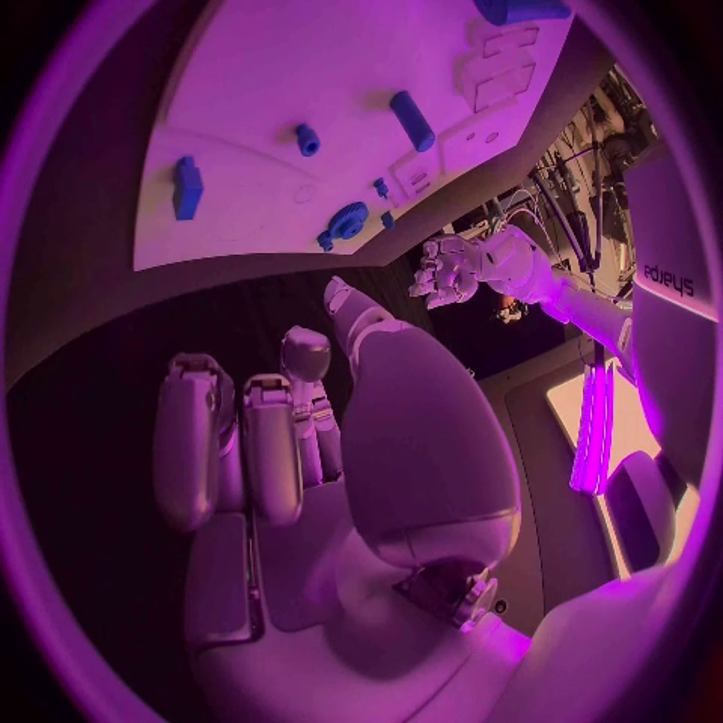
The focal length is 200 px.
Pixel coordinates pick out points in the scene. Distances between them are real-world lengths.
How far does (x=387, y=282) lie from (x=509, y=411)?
186.7cm

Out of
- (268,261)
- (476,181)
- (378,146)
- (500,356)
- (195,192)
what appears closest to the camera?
(195,192)

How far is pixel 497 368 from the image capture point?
263.1cm

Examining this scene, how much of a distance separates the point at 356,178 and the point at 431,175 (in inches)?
4.93

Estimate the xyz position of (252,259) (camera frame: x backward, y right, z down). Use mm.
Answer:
(-230, -134, -105)

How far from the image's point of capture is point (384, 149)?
0.157 m

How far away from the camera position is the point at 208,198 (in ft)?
0.335

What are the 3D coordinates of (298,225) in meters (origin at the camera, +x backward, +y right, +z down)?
(-0.213, -0.067, -0.129)

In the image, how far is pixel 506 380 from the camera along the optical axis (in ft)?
7.935

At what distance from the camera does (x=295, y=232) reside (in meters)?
0.225

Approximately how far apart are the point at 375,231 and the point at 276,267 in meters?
0.197

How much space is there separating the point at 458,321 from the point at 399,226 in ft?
8.334

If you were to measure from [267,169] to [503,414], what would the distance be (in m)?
2.665

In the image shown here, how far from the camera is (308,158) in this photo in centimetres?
11.8

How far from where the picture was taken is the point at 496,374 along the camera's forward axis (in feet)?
8.686

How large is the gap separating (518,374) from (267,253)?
3254mm

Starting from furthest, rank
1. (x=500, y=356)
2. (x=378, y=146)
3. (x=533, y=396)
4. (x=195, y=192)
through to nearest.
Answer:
1. (x=500, y=356)
2. (x=533, y=396)
3. (x=378, y=146)
4. (x=195, y=192)

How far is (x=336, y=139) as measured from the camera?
0.118 metres

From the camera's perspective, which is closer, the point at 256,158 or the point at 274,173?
the point at 256,158

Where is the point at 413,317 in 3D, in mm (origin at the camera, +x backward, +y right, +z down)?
(-2060, 604, -374)

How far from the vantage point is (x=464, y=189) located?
0.347 meters

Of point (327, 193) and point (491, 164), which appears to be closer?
point (327, 193)

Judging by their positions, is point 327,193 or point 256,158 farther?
point 327,193
